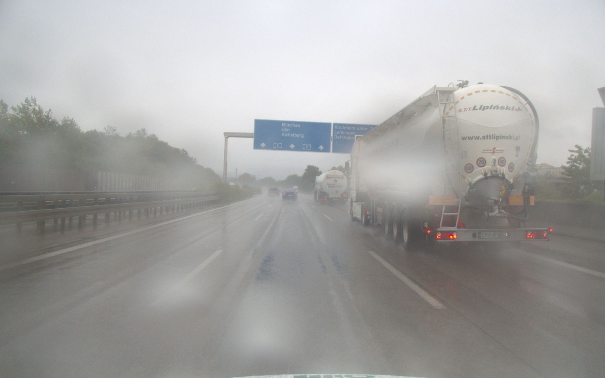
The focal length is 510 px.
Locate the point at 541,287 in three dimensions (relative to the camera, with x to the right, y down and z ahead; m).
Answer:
(4.50, 1.86, 9.77)

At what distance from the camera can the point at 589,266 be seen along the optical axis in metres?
10.3

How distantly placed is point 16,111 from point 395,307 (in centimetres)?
6978

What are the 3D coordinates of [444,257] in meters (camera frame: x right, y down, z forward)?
(2.66, 1.33, 9.91)

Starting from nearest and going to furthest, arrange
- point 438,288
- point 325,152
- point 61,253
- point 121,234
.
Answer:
point 438,288, point 61,253, point 121,234, point 325,152

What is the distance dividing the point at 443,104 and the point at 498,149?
1.37m

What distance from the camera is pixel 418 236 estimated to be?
33.0 feet

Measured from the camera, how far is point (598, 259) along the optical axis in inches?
382

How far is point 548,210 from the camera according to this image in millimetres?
9975

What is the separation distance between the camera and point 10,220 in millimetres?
13462

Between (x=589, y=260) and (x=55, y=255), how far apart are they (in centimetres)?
1109

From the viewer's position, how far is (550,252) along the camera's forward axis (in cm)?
973

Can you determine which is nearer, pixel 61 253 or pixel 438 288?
pixel 438 288

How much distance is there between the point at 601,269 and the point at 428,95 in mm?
4648

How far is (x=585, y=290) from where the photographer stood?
9.66m

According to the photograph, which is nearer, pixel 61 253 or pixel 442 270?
pixel 442 270

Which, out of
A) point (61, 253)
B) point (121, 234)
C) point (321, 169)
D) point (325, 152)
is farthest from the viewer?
point (325, 152)

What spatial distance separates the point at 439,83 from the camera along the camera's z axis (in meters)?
10.1

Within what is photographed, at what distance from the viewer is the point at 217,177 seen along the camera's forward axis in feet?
213

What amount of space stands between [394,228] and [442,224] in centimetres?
97

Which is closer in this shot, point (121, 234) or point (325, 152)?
point (121, 234)

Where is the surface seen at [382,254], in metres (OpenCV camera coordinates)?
(1.47, 1.29, 10.06)

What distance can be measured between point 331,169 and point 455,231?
3846 centimetres
